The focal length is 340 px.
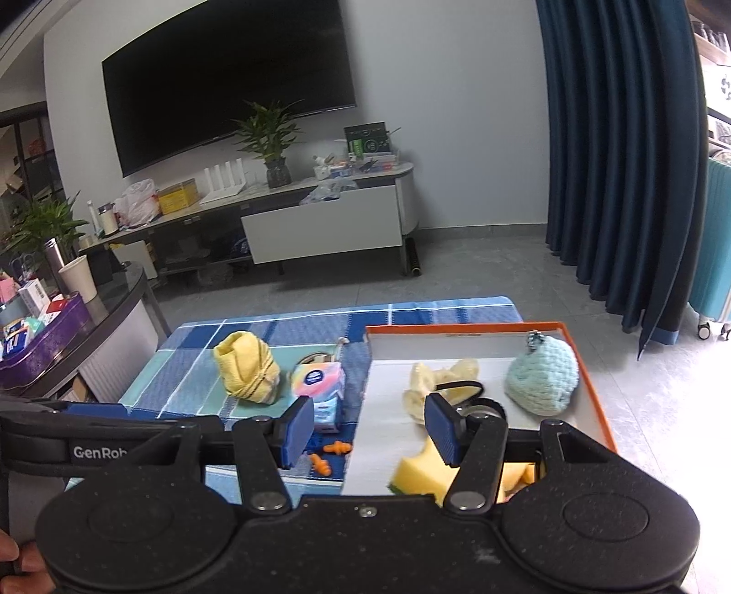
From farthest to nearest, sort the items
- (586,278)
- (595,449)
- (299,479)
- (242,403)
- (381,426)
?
(586,278) > (242,403) > (381,426) > (299,479) > (595,449)

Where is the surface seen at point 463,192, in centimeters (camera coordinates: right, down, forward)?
(47.3, -63.1, 156.3)

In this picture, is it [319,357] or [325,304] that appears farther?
[325,304]

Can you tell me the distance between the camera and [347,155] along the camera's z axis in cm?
144.9

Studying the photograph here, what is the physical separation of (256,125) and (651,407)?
5.603ft

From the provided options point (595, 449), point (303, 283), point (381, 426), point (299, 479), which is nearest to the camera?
point (595, 449)

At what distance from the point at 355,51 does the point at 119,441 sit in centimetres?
168.1

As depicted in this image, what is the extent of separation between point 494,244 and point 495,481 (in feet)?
5.627

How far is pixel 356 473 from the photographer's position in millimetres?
284

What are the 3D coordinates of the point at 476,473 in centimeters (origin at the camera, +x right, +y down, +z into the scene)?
(2.3, 3.3, 6.5)

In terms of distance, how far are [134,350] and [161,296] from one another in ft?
3.831

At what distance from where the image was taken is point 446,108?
132.6 cm

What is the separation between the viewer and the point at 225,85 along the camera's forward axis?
1.216 meters

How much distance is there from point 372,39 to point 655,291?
1509 mm

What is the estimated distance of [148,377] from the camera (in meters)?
0.446

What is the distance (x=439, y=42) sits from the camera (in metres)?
1.140

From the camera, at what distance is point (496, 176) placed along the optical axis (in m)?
1.487

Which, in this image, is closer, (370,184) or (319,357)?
(319,357)

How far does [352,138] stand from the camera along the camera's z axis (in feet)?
4.524

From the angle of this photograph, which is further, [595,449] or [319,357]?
[319,357]

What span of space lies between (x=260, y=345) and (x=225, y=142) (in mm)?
1494

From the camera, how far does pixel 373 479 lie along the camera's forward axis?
276 millimetres

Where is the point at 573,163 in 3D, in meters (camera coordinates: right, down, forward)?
(0.826, -0.629, 1.085)
